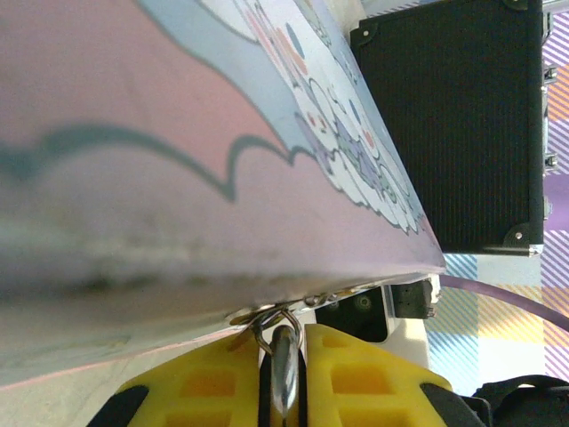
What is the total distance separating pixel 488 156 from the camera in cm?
38.5

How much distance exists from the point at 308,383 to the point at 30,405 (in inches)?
4.23

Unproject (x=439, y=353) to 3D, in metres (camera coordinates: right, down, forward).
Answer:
(0.274, 0.238, 0.593)

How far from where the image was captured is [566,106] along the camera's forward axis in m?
0.551

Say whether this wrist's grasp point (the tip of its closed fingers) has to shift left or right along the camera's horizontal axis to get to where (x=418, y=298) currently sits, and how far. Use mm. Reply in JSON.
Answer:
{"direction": "right", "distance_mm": 71}

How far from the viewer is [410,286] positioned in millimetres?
181

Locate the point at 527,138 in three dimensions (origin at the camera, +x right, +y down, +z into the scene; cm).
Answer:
(26.6, -8.2, 37.0)

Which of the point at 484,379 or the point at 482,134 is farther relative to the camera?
the point at 484,379

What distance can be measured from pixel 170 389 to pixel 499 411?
0.707 ft

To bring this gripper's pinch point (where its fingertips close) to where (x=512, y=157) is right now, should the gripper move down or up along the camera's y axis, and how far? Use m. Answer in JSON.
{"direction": "up", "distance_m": 0.098}

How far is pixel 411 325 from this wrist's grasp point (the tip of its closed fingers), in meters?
0.118

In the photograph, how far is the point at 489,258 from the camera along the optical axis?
0.576m

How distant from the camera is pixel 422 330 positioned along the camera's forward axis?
187 millimetres

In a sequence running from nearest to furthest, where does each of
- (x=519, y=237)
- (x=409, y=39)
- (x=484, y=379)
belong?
(x=519, y=237) → (x=409, y=39) → (x=484, y=379)

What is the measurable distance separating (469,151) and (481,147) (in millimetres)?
12

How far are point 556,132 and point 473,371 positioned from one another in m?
0.410

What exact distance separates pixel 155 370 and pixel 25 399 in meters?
0.083

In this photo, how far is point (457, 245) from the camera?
15.85 inches

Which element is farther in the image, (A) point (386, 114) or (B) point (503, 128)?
(A) point (386, 114)

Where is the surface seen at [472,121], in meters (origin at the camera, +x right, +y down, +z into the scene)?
(0.218, -0.105, 0.390)

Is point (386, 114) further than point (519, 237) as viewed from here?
Yes

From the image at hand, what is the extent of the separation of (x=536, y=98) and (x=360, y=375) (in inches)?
16.52

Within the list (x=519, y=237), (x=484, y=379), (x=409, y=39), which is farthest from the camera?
(x=484, y=379)

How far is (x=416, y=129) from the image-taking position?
0.419 meters

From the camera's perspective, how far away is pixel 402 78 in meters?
0.424

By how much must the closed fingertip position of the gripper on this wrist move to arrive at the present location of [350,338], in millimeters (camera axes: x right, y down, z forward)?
(16, -6, -11)

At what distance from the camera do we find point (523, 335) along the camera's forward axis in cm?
54.4
